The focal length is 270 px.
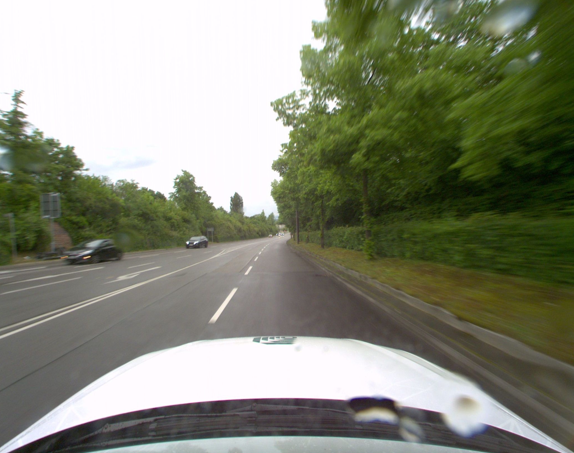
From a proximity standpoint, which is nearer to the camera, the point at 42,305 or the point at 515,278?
the point at 515,278

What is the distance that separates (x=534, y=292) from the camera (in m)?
4.33

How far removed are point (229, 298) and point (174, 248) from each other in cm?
3005

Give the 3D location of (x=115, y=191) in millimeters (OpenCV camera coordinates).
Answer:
(-19312, -3835, 29241)

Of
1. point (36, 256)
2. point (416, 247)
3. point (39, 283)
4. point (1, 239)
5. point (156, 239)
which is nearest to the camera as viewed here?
point (416, 247)

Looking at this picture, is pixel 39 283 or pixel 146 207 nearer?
pixel 39 283

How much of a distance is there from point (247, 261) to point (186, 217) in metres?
29.0

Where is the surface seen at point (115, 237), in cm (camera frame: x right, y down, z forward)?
(-1612, 99, 2436)

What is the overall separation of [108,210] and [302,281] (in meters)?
23.9

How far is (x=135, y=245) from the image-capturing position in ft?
85.7

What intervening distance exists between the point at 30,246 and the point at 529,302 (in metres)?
22.7

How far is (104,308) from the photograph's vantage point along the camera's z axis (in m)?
5.78

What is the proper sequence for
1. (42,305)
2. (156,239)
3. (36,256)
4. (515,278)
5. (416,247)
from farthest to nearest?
(156,239), (36,256), (416,247), (42,305), (515,278)

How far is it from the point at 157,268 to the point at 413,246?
1154 centimetres

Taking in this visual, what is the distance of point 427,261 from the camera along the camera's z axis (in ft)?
26.0

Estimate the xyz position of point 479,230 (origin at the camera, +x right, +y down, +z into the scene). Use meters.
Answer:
(3.92, 0.09, 5.80)

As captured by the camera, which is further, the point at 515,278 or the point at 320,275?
the point at 320,275

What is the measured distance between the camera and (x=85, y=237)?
21810 millimetres

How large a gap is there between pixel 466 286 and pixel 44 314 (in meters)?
8.62

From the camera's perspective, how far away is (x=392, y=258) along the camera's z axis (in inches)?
382

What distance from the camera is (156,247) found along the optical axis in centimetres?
2993

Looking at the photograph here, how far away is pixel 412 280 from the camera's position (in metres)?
6.51

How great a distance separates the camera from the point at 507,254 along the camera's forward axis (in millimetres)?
5218
